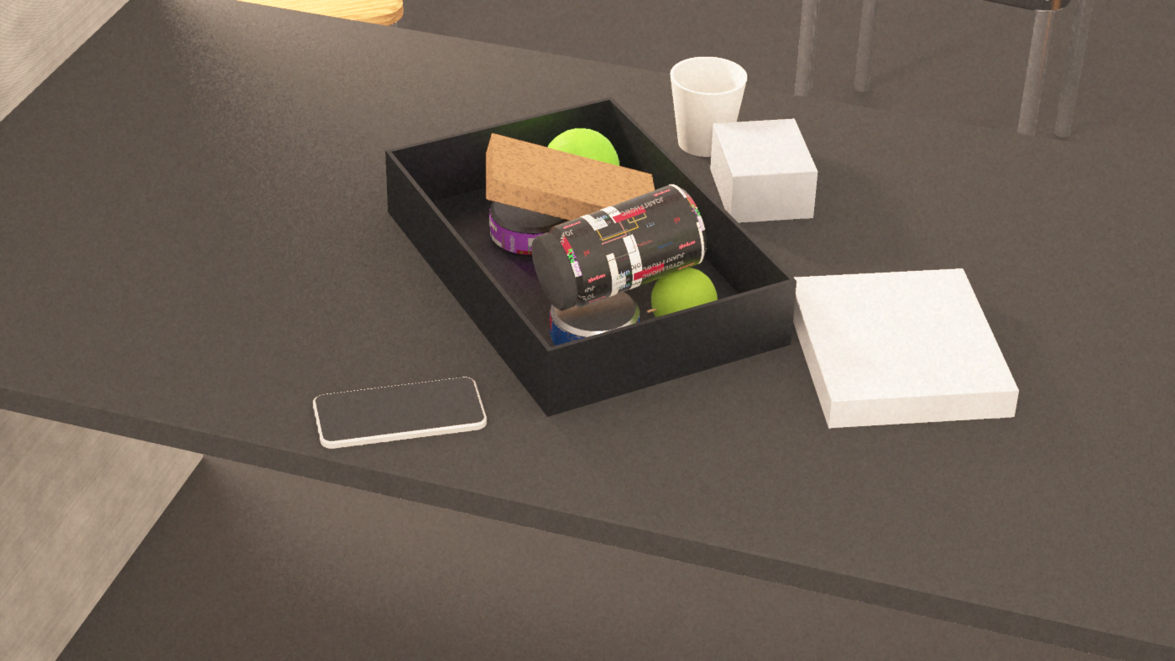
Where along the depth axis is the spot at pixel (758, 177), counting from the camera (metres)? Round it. 2.2
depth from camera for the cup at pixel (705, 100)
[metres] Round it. 2.3
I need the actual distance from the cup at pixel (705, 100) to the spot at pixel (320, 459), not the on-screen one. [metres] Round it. 0.6
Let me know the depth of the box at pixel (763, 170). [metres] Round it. 2.2
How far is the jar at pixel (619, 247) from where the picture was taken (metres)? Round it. 2.0
